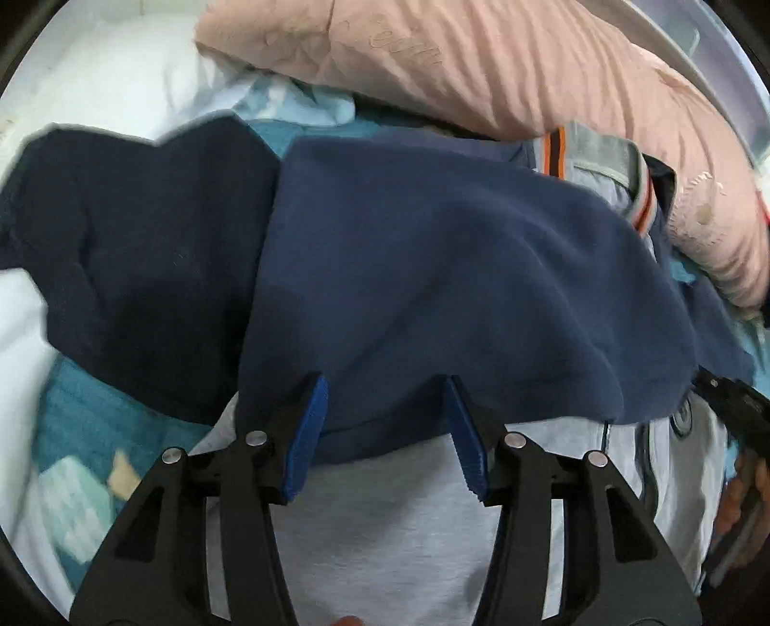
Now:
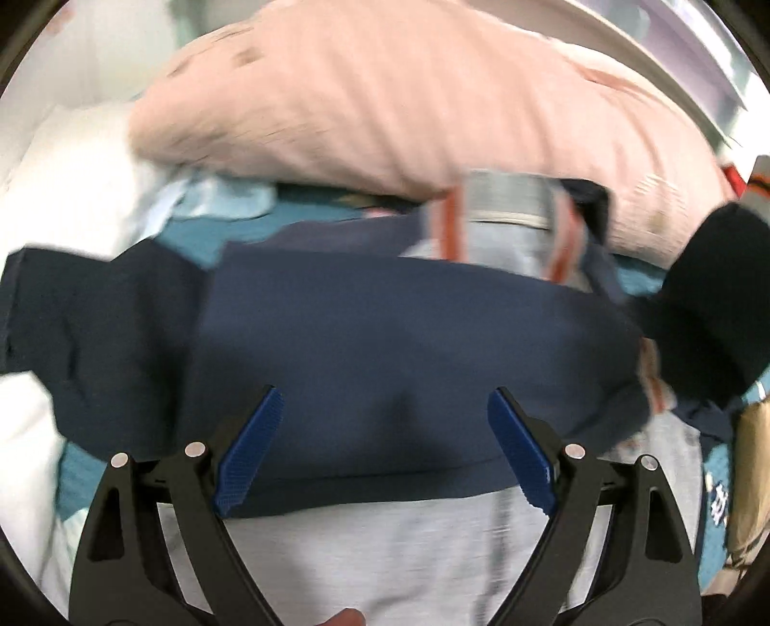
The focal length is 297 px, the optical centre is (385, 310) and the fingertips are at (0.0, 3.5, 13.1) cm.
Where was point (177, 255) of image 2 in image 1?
[254, 137]
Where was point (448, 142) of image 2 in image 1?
[550, 92]
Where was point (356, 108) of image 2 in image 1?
[472, 38]
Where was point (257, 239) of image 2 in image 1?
[352, 137]
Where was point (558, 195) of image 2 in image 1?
[641, 161]
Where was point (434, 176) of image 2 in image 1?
[531, 120]
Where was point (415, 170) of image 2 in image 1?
[516, 109]
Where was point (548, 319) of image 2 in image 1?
[631, 271]
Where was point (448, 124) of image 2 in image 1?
[552, 76]
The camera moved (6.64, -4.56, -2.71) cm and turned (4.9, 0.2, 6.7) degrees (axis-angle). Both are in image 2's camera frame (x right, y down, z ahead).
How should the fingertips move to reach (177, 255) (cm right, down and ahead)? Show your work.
Same point in image 1: (254, 137)
Lens distortion: too large to triangulate
Estimated depth ≈ 17.6 cm
Right of the camera ≈ -15.2 cm
Down from the camera ≈ -4.0 cm
From the fingertips = (right, down, depth) − fingertips = (-15.2, -4.0, 17.6) − (0.0, 3.5, 13.1) = (-15.2, -7.5, 4.5) cm
Between the fingers? no
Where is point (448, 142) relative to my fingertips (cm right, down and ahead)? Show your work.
Same point in image 1: (550, 92)
Lens distortion: too large to triangulate
Estimated depth ≈ 21.4 cm
Right of the camera ≈ 5.2 cm
Down from the camera ≈ -13.9 cm
From the fingertips = (right, down, depth) − fingertips = (5.2, -13.9, 21.4) − (0.0, 3.5, 13.1) = (5.2, -17.4, 8.3) cm
Between the fingers? no
